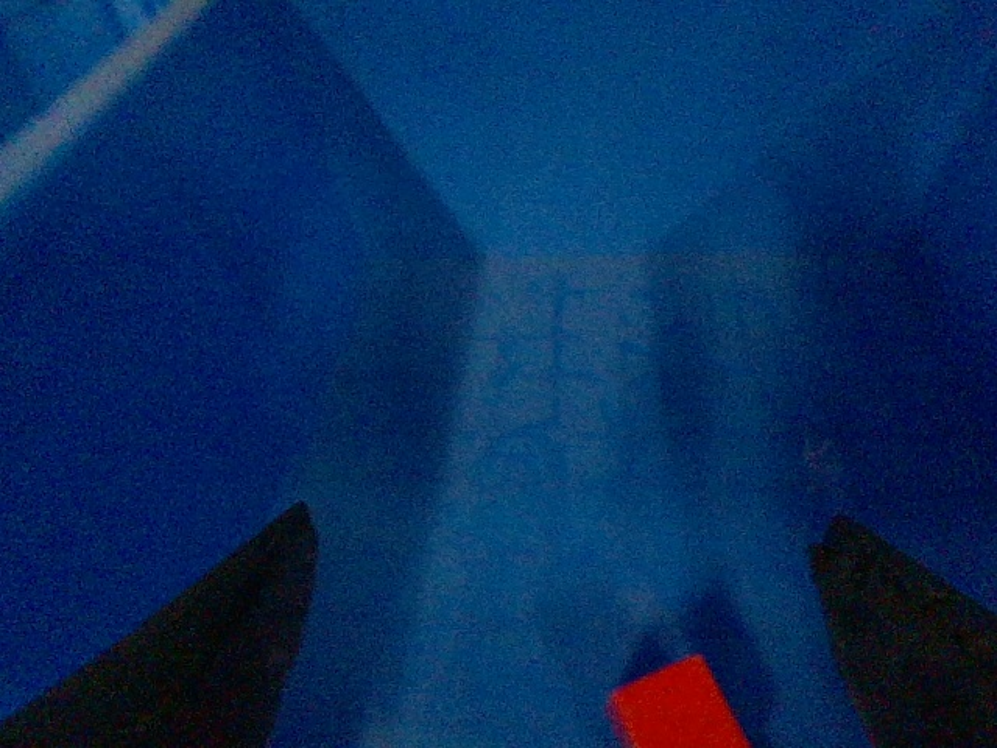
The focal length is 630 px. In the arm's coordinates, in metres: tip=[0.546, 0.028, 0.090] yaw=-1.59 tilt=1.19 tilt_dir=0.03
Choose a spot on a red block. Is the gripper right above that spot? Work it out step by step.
Red block: at (676, 708)
Spot straight below the gripper: (586, 721)
Gap right in the image ≈ 0.027 m
Gap up in the image ≈ -0.004 m
Image right, in the arm's axes = (cos(yaw), sin(yaw)) = (cos(-1.59), sin(-1.59)) = (-0.019, -1.000)
Image up, in the arm's axes = (-sin(yaw), cos(yaw)) = (1.000, -0.019)
Move = gap right * image right + gap up * image up = 0.027 * (-0.019, -1.000) + (-0.004) * (1.000, -0.019) = (-0.005, -0.027) m
Target = tip + move = (0.546, 0.028) + (-0.005, -0.027) = (0.541, 0.001) m
Length of the move = sqrt((-0.005)^2 + (-0.027)^2) = 0.027 m
Lined up (within 0.02 m)? 0.027 >= 0.02, so no
